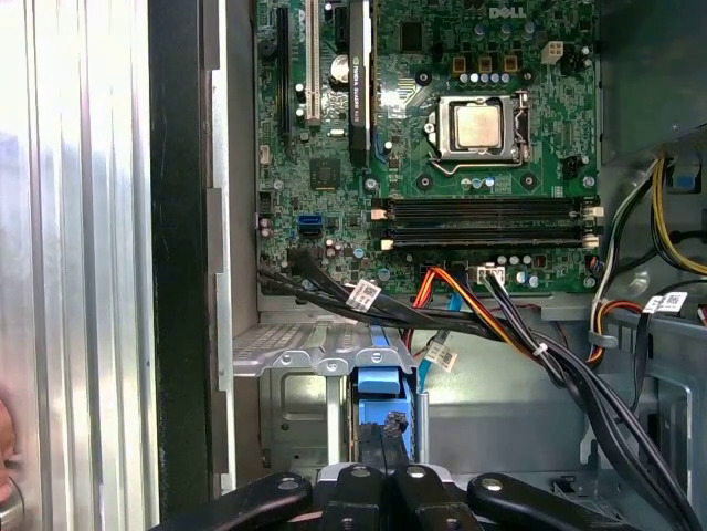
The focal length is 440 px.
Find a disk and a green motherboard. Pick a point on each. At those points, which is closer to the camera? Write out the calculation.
Disk: pixel (381, 381), depth: about 17.0 cm
Green motherboard: pixel (333, 165), depth: about 31.0 cm
Comparison: 17.0 < 31.0
Answer: disk
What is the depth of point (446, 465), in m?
0.333
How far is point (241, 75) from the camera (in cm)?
28.3
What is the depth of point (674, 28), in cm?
24.8
